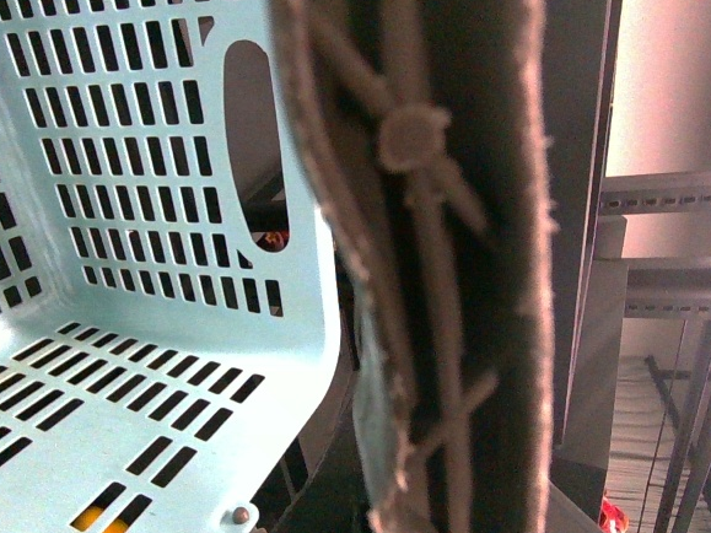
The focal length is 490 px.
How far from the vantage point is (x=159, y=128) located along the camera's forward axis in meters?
0.255

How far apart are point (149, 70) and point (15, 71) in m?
0.086

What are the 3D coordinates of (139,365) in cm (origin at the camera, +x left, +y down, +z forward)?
(12.4, 5.7, 27.7)

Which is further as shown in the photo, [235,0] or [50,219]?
[50,219]

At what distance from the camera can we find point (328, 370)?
10.35 inches

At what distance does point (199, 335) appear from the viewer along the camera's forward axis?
0.287 m

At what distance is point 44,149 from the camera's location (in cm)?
28.3

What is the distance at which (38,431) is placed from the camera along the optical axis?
0.236 meters

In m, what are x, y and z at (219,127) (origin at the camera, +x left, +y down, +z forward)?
(0.067, -0.069, 0.244)

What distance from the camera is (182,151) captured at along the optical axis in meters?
0.259

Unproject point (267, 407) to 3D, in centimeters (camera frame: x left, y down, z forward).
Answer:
(4.4, 7.0, 24.2)

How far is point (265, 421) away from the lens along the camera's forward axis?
23.4cm

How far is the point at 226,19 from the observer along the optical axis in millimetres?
220

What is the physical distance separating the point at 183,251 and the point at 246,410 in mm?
97

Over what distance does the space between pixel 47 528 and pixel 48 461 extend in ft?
0.118

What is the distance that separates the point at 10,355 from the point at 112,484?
0.434 ft

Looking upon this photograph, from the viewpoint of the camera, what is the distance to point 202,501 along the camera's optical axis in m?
0.201

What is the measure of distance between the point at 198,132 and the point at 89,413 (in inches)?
6.06

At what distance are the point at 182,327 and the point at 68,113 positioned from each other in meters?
0.133
